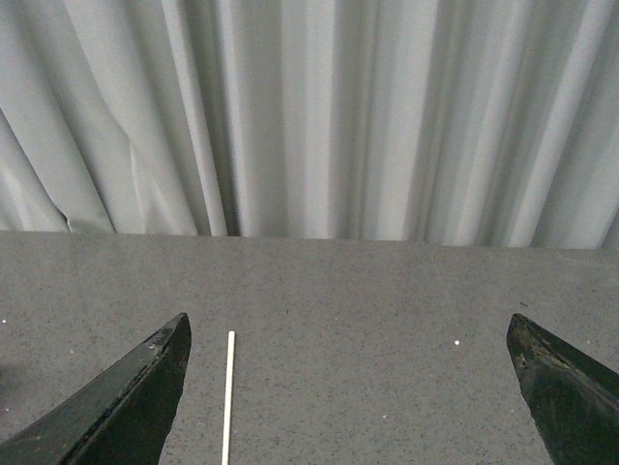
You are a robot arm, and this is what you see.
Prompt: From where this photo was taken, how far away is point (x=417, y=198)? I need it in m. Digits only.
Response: 0.669

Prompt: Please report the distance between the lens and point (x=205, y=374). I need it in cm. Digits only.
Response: 43.5

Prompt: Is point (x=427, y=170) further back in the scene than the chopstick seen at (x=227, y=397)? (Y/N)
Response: Y

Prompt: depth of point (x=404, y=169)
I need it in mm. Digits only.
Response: 625

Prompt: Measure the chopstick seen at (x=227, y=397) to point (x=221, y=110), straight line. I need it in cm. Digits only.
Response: 42.8

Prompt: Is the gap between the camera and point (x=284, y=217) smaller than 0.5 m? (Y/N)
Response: N

